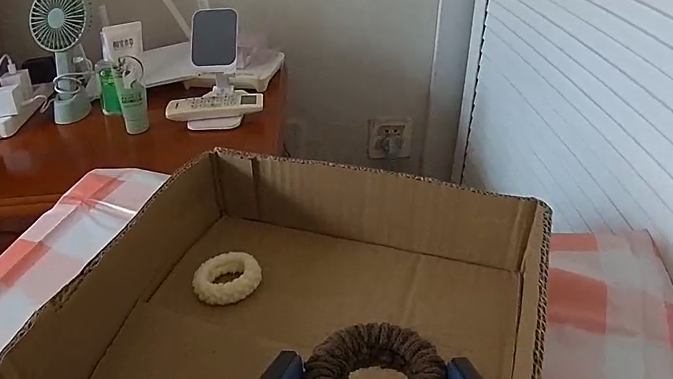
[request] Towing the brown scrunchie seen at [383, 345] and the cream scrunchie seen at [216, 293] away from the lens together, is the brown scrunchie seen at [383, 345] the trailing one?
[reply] Yes
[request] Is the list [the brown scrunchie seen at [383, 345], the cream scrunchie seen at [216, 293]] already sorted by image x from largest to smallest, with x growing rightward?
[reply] Yes
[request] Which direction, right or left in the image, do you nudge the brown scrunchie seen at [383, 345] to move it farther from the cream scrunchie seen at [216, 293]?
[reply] Right
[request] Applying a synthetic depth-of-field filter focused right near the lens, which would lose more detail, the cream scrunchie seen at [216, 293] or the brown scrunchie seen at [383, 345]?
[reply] The cream scrunchie
